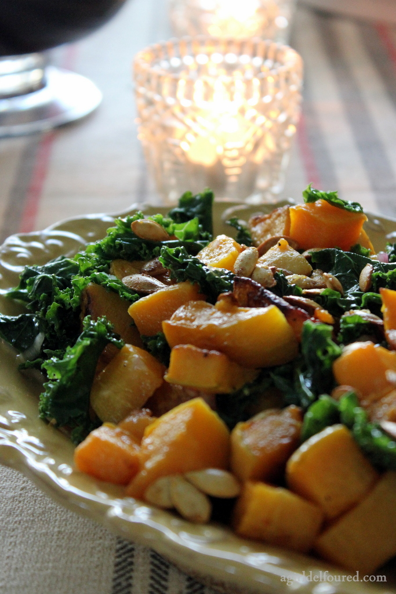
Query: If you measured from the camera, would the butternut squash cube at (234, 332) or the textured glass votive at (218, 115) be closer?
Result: The butternut squash cube
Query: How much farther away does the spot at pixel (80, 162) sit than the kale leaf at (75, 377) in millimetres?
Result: 242mm
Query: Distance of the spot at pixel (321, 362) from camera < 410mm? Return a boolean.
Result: True
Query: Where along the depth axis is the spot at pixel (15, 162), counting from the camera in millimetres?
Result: 489mm
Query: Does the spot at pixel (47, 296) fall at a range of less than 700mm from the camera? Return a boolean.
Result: True
